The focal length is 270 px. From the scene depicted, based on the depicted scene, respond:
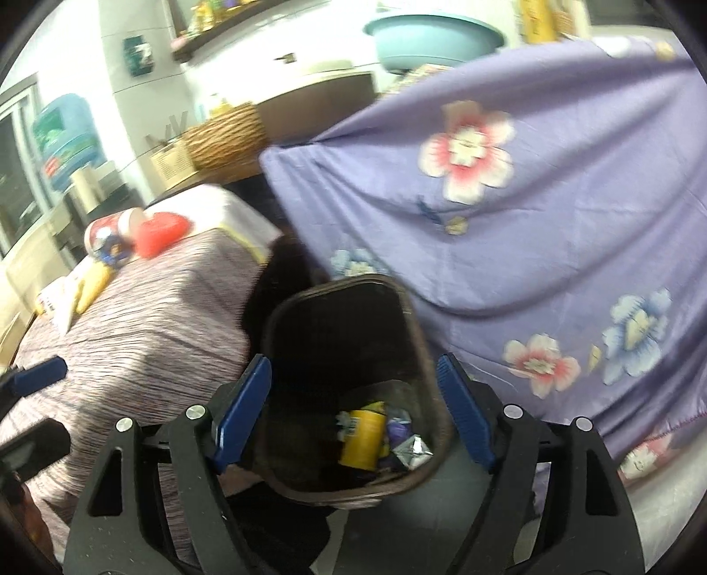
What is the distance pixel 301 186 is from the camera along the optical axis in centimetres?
55.4

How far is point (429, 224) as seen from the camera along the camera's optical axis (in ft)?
1.42

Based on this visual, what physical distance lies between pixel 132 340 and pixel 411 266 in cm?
44.9

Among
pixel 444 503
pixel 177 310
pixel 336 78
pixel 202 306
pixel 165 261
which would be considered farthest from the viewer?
pixel 444 503

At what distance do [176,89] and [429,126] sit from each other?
44.42 inches

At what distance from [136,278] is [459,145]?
47.5 cm

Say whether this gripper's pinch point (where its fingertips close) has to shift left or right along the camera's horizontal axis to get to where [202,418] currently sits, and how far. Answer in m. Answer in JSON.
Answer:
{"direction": "left", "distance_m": 0.049}

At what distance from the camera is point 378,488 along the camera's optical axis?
0.19 meters

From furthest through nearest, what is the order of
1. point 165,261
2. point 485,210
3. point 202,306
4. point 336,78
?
point 336,78
point 485,210
point 165,261
point 202,306

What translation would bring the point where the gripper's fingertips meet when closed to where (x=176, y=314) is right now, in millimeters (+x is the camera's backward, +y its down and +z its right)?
(-67, -12, -153)

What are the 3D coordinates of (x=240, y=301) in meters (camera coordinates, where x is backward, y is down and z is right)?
(-0.284, 0.018, -0.127)

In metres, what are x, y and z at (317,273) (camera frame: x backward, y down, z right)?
(-0.659, -0.031, -0.090)

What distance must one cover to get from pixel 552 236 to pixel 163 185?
1156 millimetres

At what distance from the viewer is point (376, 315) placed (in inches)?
17.34

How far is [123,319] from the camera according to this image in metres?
0.20

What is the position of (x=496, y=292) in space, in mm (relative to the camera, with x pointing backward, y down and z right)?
(-387, 10, 222)

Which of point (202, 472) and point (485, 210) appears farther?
point (485, 210)

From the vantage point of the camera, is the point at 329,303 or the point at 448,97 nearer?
the point at 448,97

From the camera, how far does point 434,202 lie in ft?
1.28

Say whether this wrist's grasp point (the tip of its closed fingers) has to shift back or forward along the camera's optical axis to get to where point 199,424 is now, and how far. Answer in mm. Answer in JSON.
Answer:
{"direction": "back", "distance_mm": 63}

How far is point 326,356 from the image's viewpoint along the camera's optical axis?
500 millimetres

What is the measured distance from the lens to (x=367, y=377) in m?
0.57

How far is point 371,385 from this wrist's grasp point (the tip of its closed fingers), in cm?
49.8

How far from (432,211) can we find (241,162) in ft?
1.56

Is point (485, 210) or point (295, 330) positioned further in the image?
point (295, 330)

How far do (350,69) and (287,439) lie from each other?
754 mm

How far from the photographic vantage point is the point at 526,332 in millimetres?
384
